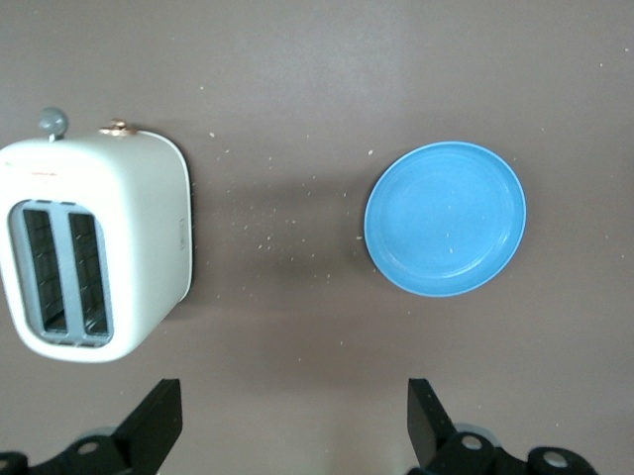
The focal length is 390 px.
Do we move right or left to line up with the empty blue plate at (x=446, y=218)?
right
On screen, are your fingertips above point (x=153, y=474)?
yes
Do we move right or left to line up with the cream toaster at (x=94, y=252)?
left
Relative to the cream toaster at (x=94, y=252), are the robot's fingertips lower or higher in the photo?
lower
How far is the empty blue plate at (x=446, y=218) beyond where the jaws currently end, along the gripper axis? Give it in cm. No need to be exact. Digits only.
33
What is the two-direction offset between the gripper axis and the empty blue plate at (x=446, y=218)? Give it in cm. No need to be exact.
right 17, then up 6
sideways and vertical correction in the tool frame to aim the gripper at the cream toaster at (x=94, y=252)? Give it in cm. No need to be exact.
left 22, then up 3
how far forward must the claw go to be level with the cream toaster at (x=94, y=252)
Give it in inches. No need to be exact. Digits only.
9
